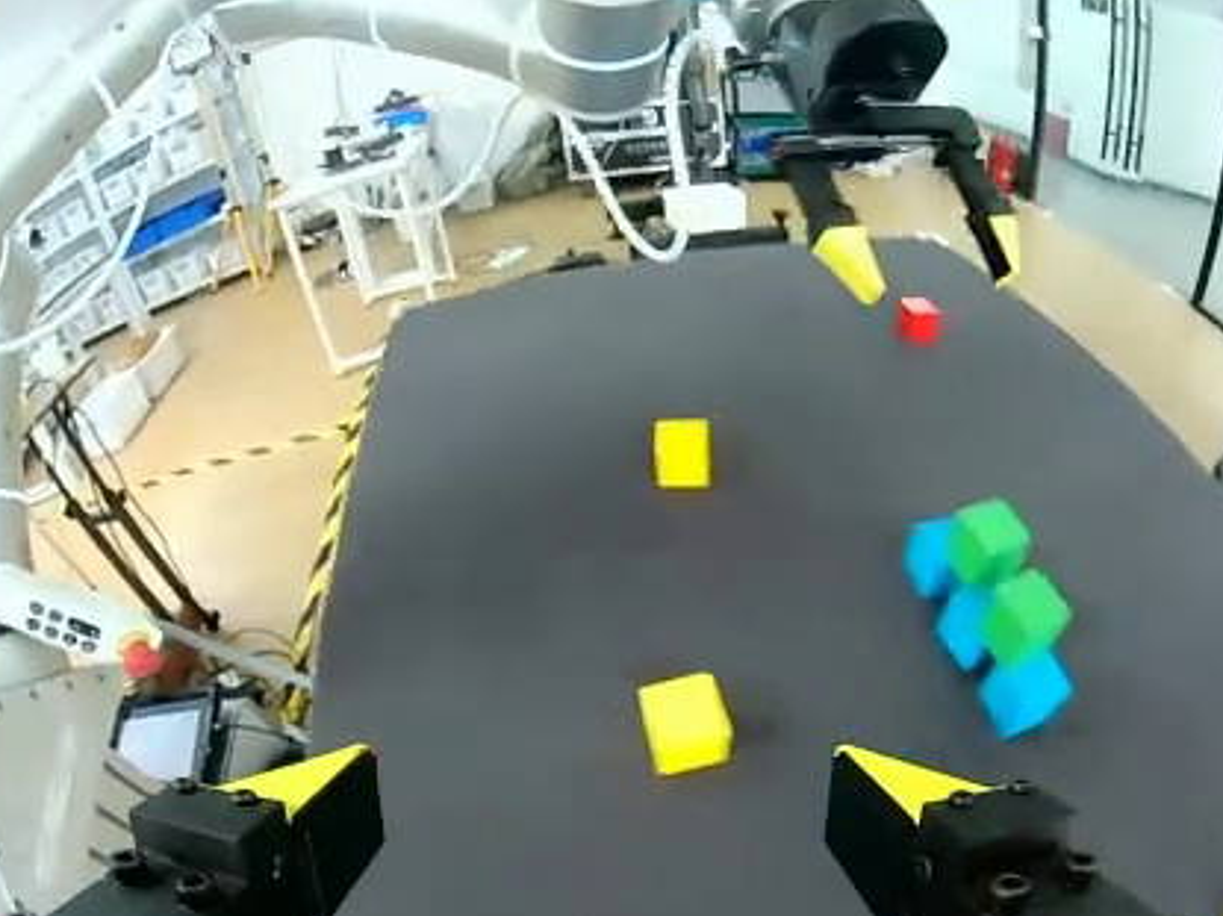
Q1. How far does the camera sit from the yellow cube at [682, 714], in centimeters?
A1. roughly 24.8 cm

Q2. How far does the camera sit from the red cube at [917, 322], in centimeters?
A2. roughly 47.8 cm

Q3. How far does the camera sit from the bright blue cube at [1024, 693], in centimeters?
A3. roughly 23.2 cm

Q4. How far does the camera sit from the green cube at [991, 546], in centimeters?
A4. roughly 25.4 cm

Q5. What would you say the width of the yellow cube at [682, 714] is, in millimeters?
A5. roughly 34 mm

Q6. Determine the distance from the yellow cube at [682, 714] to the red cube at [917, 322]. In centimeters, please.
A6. roughly 41.8 cm

